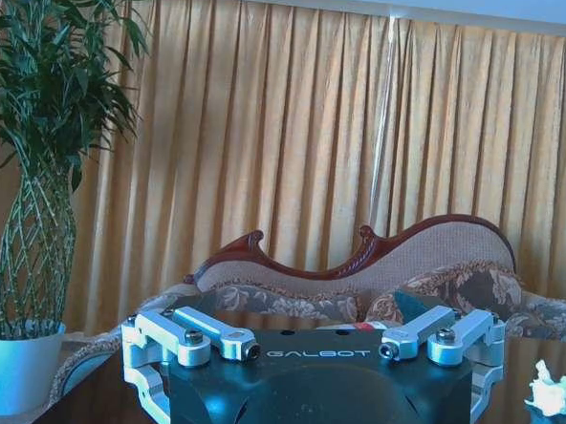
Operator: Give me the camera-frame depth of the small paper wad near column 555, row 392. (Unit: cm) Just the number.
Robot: 44.2
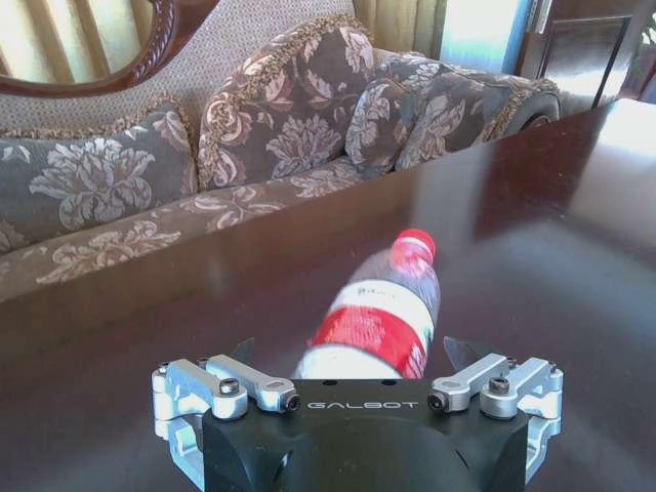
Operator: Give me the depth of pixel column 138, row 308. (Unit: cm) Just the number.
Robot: 30.6
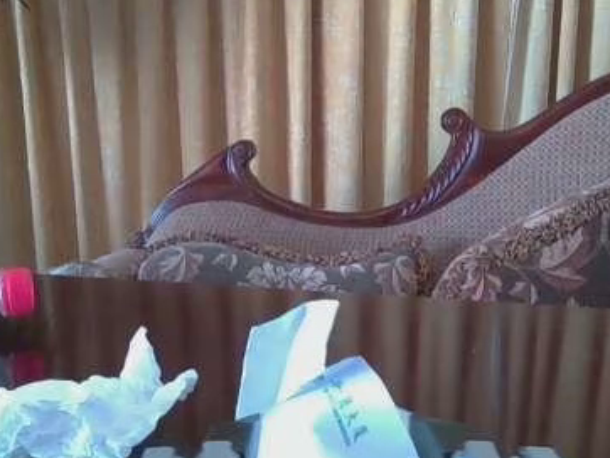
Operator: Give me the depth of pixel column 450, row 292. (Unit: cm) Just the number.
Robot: 138.4
